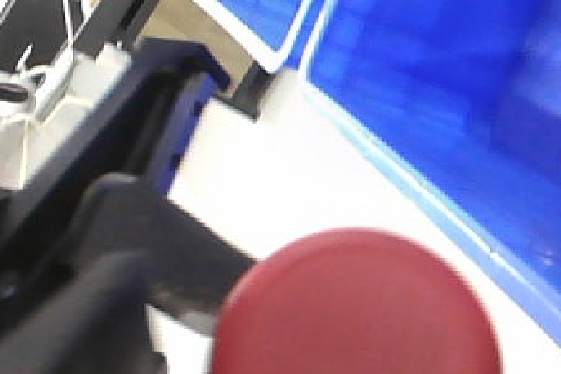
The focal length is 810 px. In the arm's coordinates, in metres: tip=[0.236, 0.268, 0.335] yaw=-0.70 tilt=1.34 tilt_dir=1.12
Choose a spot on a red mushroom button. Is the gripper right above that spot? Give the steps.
Red mushroom button: pixel (356, 363)
Going straight down, the gripper lands at: (371, 304)
Offset right in the picture ~ 0.004 m
Offset up in the picture ~ -0.015 m
Picture right, in the arm's axes = (cos(yaw), sin(yaw)) = (cos(-0.70), sin(-0.70)) = (0.765, -0.644)
Picture up, in the arm's axes = (-sin(yaw), cos(yaw)) = (0.644, 0.765)
Move = offset right * picture right + offset up * picture up = 0.004 * (0.765, -0.644) + (-0.015) * (0.644, 0.765) = (-0.007, -0.014) m
New position = tip + move = (0.236, 0.268) + (-0.007, -0.014) = (0.229, 0.254) m
Distance to move = sqrt((-0.007)**2 + (-0.014)**2) = 0.016 m
Lined up (within 0.02 m)? 0.016 < 0.02, so yes
